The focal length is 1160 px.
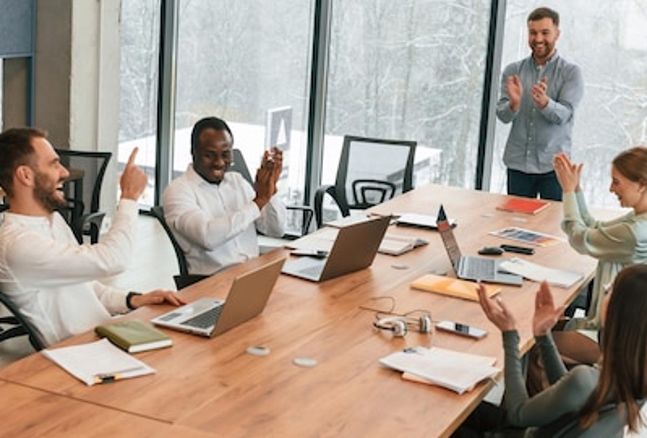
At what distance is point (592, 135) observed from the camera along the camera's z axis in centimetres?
766

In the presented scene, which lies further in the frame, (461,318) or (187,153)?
(187,153)

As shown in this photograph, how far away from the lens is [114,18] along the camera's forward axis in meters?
8.44

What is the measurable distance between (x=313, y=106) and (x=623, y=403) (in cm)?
568

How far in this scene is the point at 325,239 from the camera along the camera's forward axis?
5247 millimetres

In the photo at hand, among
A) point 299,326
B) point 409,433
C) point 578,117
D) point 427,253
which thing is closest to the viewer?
point 409,433

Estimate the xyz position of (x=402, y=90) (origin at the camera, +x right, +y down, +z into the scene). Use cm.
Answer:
(56, -91, 820)

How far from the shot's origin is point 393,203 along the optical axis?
630 centimetres

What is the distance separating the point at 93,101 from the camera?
27.5 feet

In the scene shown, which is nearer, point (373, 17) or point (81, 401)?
point (81, 401)

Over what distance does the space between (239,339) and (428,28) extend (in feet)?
15.5

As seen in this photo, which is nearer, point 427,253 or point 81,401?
point 81,401

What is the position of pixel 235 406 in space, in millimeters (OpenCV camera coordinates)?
(-237, 506, 3148)

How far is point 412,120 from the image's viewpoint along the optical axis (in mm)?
8211

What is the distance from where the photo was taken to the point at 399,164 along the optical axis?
23.0 ft

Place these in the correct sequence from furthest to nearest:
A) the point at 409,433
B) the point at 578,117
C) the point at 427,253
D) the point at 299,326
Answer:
the point at 578,117, the point at 427,253, the point at 299,326, the point at 409,433

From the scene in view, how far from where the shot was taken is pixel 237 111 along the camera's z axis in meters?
8.71

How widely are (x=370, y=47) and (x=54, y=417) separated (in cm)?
563

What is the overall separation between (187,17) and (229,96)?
680 millimetres

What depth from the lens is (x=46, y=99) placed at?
8.18 metres

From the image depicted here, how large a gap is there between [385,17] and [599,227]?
150 inches

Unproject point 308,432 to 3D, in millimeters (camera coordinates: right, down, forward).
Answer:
(-38, 550, 3005)

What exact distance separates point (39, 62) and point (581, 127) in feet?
12.3
